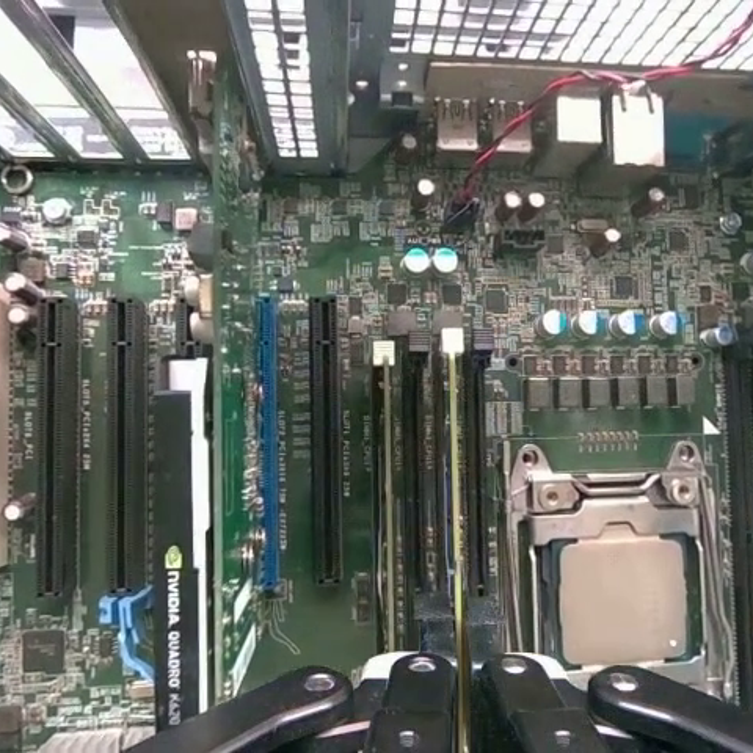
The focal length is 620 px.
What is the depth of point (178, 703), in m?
0.127
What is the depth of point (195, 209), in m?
0.202
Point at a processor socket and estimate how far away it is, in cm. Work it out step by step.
Location: (622, 573)
Endpoints: (559, 597), (686, 590)
Size in the image = sqrt((686 - 559)^2 + (597 - 590)^2) = 127 px
Real size: about 4.4 cm
Distance from the camera = focal length * real size / size in the image = 620 * 4.4 / 127 = 21.5 cm
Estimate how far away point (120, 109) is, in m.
0.168
